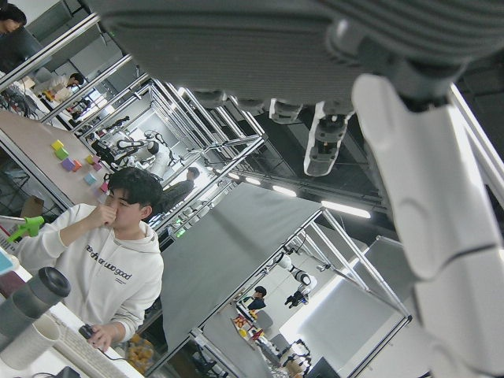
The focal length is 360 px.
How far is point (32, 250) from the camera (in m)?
1.30
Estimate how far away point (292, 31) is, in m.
0.07
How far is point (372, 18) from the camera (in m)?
0.06
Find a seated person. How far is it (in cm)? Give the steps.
Position in the image: (102, 260)
Edges: (77, 205), (150, 306)
Size in pixels = sqrt((150 - 77)^2 + (306 - 205)^2) = 125 px
Actual size: about 50.3 cm
Distance from the camera = focal length * actual size / size in pixels = 360 * 50.3 / 125 = 144.9 cm
